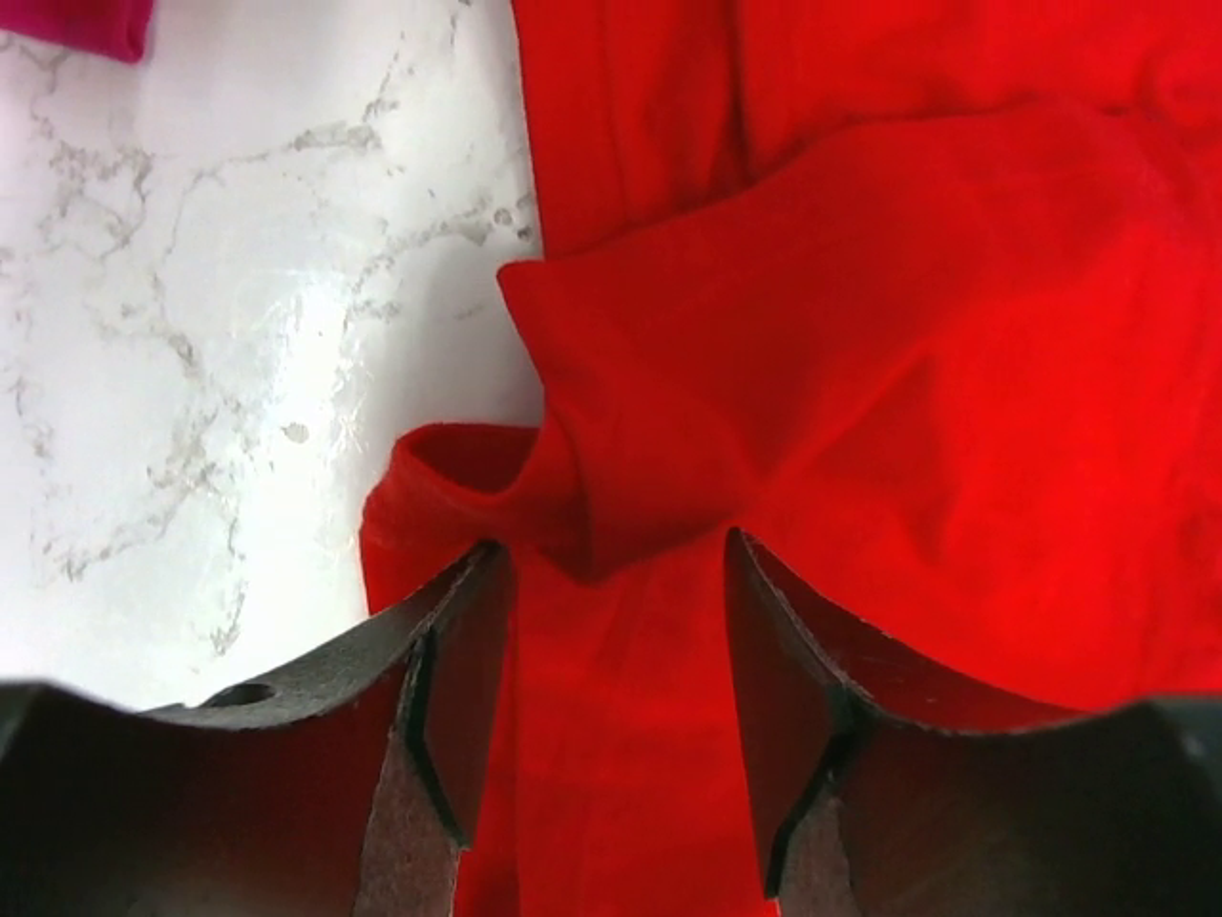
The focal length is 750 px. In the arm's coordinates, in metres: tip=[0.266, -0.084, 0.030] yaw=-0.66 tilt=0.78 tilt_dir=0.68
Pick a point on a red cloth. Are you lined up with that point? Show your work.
Red cloth: pixel (871, 304)
Where the gripper would land if lowered vertically: (608, 549)
Offset right in the picture ≈ 0.051 m
Offset up in the picture ≈ 0.048 m
Picture right, in the arm's axes = (cos(yaw), sin(yaw)) = (cos(-0.66), sin(-0.66)) = (0.790, -0.613)
Picture up, in the arm's axes = (-sin(yaw), cos(yaw)) = (0.613, 0.790)
Move = offset right · picture right + offset up · picture up = 0.051 · (0.790, -0.613) + 0.048 · (0.613, 0.790) = (0.070, 0.007) m
New position = tip + move = (0.266, -0.084) + (0.070, 0.007) = (0.336, -0.077) m
Length of the move = √(0.070² + 0.007²) = 0.070 m
Lined up (within 0.02 m)? 0.070 ≥ 0.02, so no
